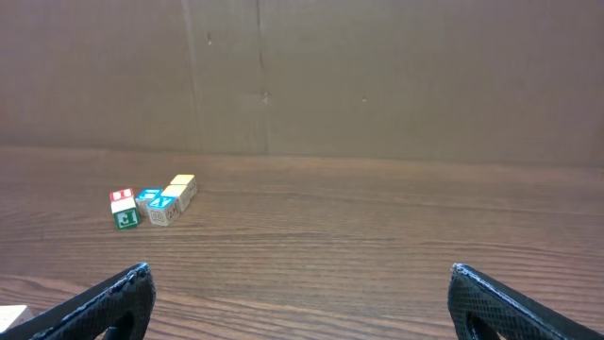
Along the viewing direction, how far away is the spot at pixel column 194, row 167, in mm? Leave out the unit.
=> 609
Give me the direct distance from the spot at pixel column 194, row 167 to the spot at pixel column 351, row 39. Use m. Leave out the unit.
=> 0.381
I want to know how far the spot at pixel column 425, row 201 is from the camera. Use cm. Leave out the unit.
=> 47.3
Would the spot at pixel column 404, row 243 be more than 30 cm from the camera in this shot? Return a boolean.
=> True
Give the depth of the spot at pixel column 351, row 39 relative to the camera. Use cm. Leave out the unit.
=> 53.3
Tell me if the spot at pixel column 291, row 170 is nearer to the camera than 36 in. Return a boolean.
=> True
